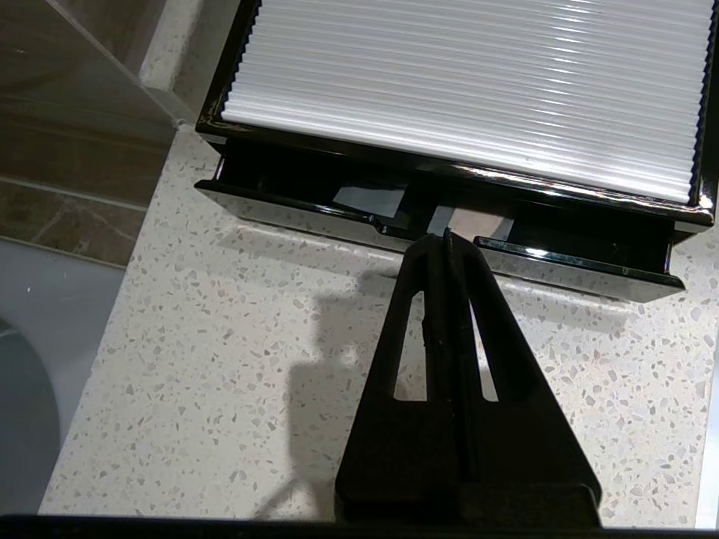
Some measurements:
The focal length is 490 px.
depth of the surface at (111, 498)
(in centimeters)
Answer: 25.9 centimetres.
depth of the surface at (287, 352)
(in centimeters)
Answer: 26.0 centimetres.
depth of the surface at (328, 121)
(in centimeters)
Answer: 20.9 centimetres.
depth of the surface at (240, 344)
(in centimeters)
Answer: 26.5 centimetres.
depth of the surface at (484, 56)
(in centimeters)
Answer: 20.4 centimetres.
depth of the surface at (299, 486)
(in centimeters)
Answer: 24.3 centimetres.
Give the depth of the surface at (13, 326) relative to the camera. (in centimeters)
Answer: 57.1 centimetres.
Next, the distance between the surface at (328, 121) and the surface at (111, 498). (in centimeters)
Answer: 22.0 centimetres.
